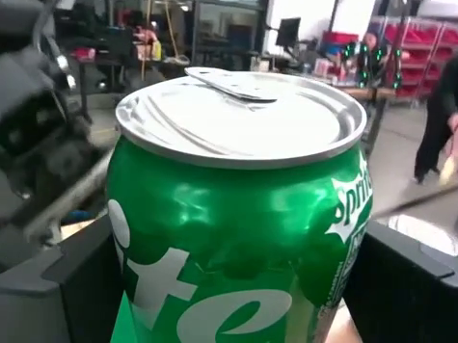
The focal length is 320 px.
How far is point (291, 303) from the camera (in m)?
0.067
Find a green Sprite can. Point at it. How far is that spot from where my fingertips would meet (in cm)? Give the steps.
Where the fingertips would meet: at (235, 220), depth: about 10.9 cm
Green Sprite can: at (235, 236), depth: about 5.9 cm
Ahead = object depth - fingertip depth = 5.9 - 10.9 = -5.0 cm
Right of the fingertips: about -0.5 cm
Down from the fingertips: about -0.5 cm
Straight-line distance = sqrt(ahead^2 + right^2 + down^2) = sqrt((-5.0)^2 + (-0.5)^2 + (-0.5)^2) = 5.0 cm
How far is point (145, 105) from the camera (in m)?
0.074
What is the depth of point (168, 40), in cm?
455.3
